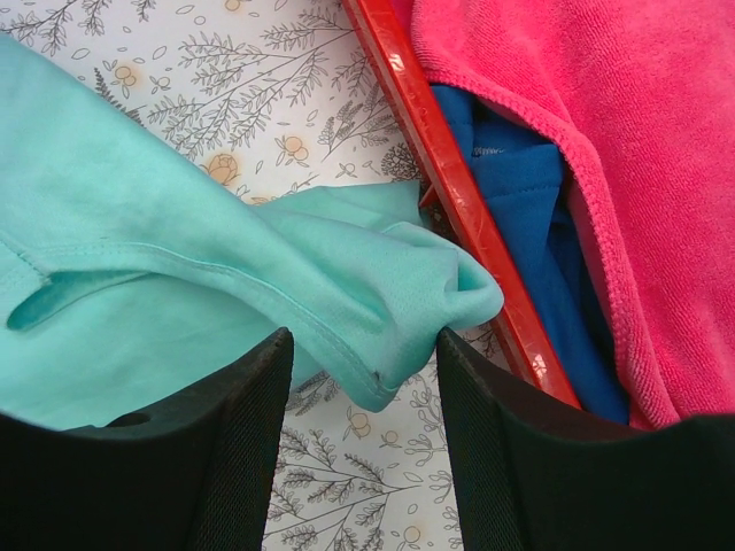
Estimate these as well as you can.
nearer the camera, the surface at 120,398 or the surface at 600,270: the surface at 600,270
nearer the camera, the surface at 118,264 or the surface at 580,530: the surface at 580,530
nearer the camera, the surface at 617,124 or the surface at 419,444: the surface at 617,124
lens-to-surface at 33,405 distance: 22 centimetres
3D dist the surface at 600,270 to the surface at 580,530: 15 centimetres
